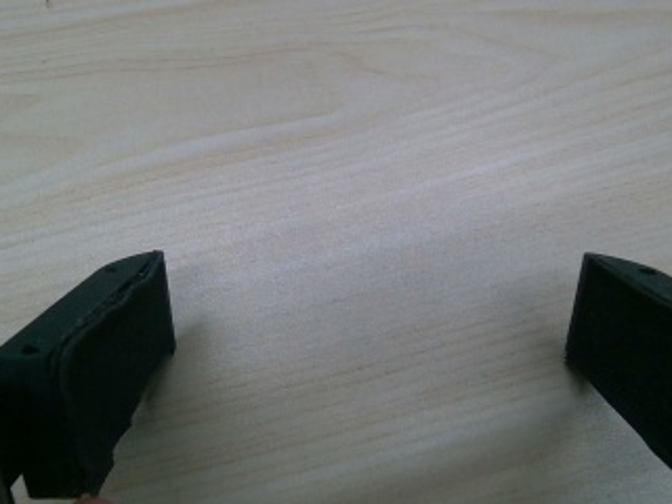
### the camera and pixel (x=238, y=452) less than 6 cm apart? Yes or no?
No.

